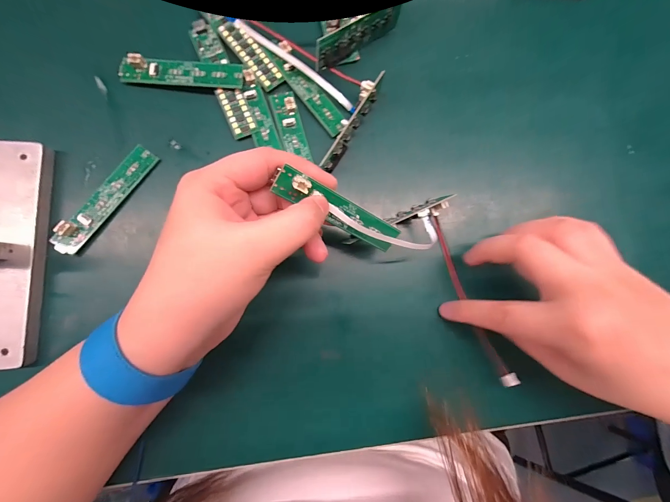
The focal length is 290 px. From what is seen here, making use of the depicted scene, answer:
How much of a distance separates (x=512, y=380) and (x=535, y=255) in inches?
3.55

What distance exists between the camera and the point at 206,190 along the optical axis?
5.55 inches

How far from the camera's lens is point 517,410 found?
187 mm

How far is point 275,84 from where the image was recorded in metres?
0.214

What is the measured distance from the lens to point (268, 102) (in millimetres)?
213

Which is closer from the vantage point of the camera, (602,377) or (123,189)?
(602,377)

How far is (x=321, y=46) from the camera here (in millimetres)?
194

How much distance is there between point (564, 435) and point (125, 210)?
1108 millimetres

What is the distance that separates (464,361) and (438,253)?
3.08 inches

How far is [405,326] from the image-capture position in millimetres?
217

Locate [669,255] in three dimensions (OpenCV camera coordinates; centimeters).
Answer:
(48.2, 0.7, 42.3)

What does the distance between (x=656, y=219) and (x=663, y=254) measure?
0.052 meters

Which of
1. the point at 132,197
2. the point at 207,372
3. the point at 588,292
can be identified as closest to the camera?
the point at 588,292

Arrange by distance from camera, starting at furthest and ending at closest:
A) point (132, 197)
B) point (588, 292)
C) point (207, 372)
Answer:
point (132, 197) > point (207, 372) > point (588, 292)

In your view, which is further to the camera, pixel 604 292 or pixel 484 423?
pixel 484 423

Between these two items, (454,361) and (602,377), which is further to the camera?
(454,361)

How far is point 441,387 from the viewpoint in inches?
7.93

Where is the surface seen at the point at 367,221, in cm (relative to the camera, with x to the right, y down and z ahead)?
(2.0, -1.8, 18.0)

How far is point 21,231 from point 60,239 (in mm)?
20

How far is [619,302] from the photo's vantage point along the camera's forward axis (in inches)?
5.90

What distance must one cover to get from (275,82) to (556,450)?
43.19 inches

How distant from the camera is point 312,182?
0.524ft

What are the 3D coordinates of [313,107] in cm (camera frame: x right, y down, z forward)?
(-1.6, -10.6, 21.6)
